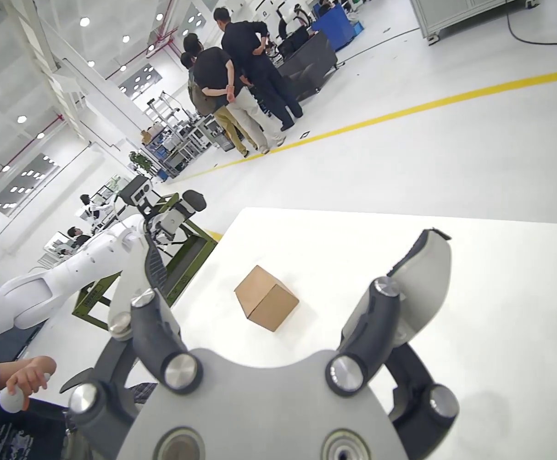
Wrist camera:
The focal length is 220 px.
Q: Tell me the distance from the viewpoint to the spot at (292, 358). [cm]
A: 39.0 cm.
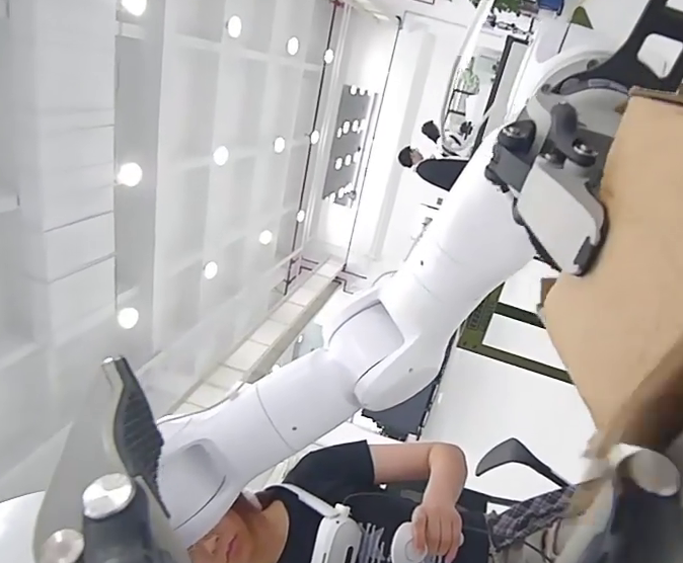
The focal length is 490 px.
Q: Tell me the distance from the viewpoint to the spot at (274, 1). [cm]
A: 603.2 cm.
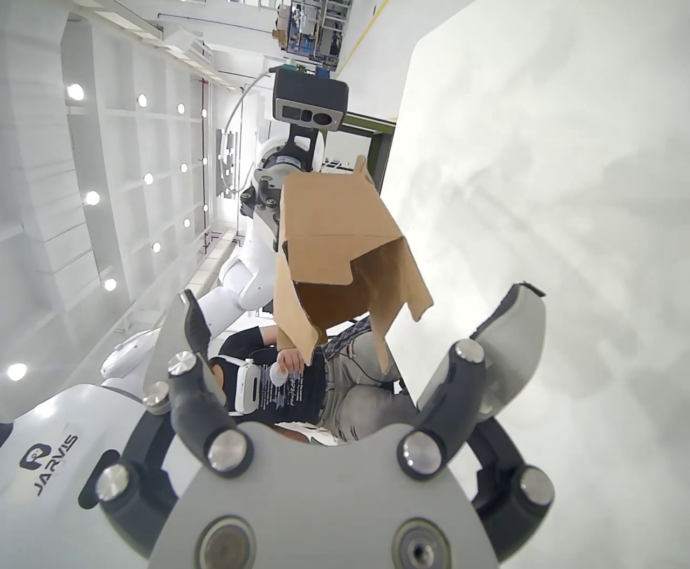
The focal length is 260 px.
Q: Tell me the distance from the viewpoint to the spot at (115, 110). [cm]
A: 378.5 cm.
